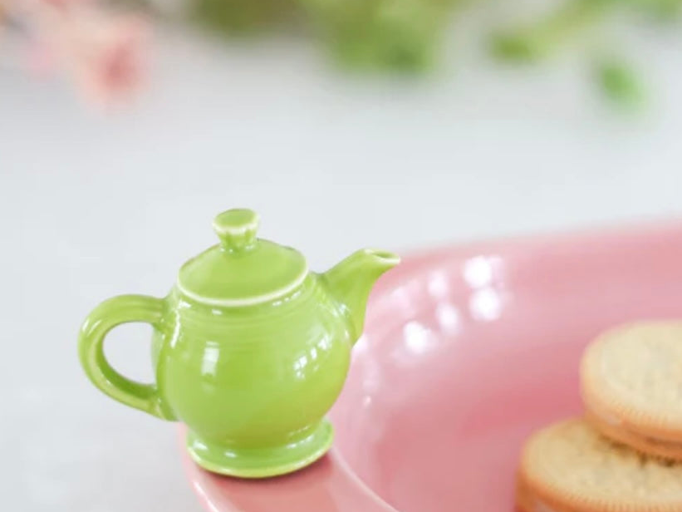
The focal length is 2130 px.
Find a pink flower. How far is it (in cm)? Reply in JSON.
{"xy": [91, 50], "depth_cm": 72.0}
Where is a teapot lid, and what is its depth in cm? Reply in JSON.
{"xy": [240, 266], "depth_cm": 44.4}
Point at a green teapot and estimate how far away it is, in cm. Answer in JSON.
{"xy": [245, 349], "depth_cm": 43.8}
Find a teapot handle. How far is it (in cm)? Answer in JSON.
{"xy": [99, 360], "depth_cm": 45.2}
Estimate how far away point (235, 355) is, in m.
0.44
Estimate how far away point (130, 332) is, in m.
0.58
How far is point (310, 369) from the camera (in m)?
0.44
